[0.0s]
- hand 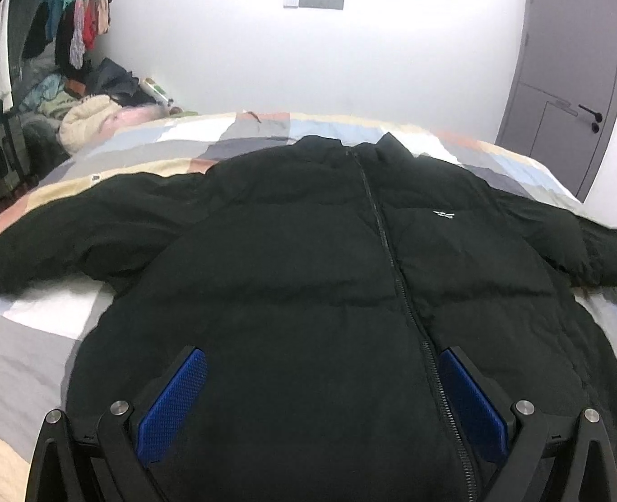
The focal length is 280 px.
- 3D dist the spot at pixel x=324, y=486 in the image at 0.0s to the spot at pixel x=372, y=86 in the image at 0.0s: 1.81 m
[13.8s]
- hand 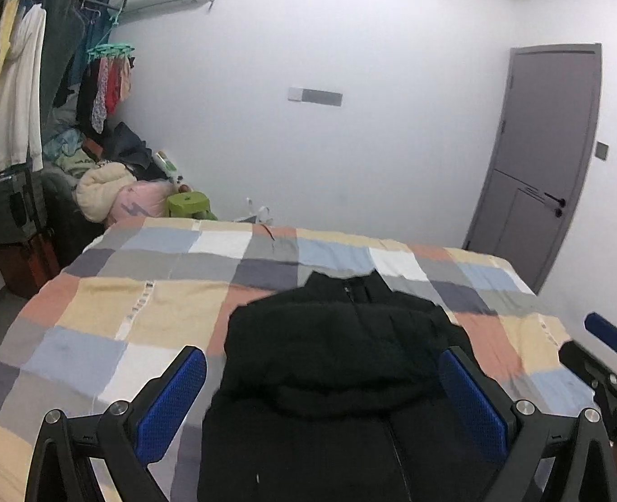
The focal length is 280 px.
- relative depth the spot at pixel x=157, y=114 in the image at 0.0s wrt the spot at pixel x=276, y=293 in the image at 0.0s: 1.12 m
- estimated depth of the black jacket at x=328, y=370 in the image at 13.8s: 0.38 m
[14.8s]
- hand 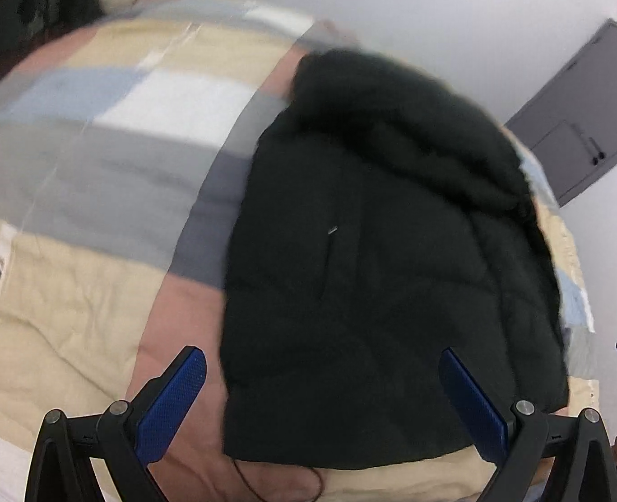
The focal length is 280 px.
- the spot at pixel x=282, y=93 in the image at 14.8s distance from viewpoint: 0.37 m
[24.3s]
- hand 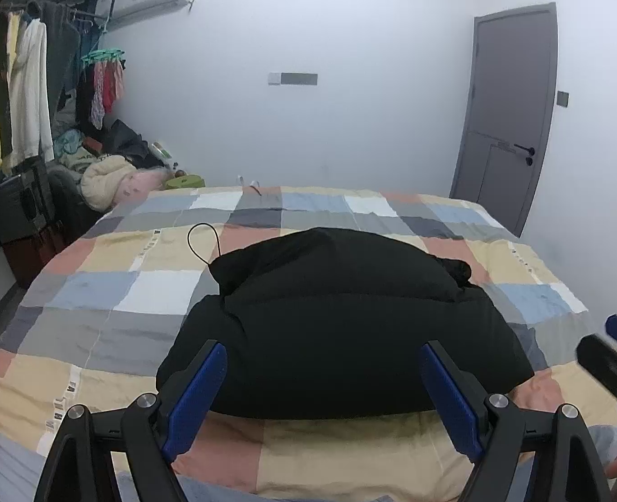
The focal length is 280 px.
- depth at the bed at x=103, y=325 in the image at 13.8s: 0.48 m
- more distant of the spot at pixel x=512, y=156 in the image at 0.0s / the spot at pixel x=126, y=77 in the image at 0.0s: The spot at pixel x=126, y=77 in the image at 0.0s
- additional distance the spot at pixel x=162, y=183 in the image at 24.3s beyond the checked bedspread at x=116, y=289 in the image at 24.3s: 1.19 m
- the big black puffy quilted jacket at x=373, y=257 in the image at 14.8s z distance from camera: 0.24 m
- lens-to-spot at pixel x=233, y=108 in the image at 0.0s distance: 1.56 m
